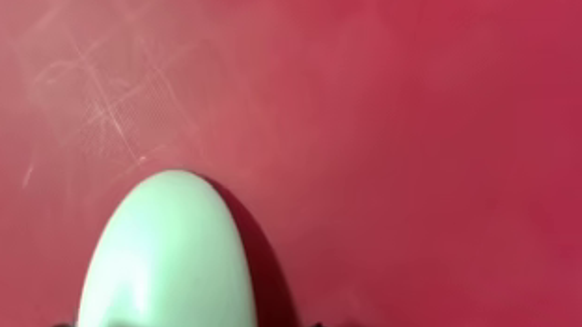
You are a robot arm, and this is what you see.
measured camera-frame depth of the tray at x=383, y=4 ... 4 inches.
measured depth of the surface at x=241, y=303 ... 4 inches.
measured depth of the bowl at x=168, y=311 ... 4 inches.
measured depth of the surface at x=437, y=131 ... 4 inches.
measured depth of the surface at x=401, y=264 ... 4 inches.
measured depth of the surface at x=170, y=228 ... 4 inches.
